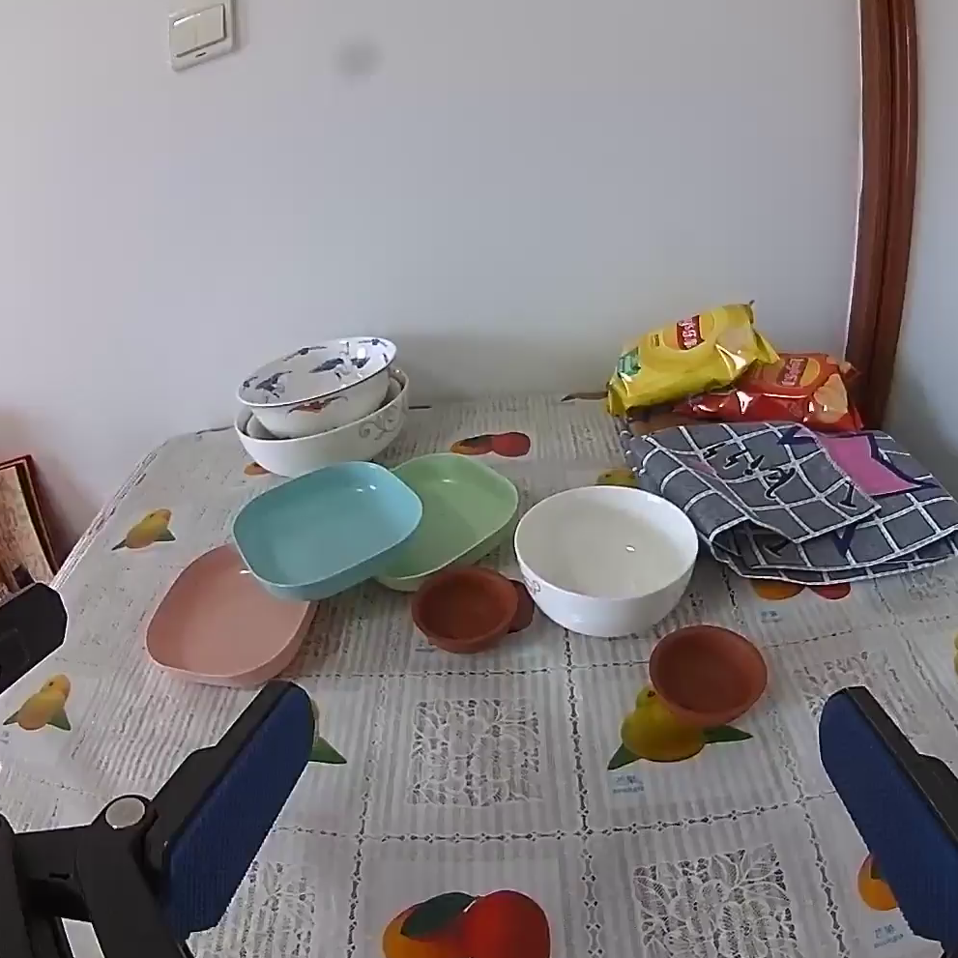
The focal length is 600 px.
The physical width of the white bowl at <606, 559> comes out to 11.7 centimeters.
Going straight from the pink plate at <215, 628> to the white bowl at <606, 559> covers 31.1 centimeters.
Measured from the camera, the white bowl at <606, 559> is 43.4 centimeters away.
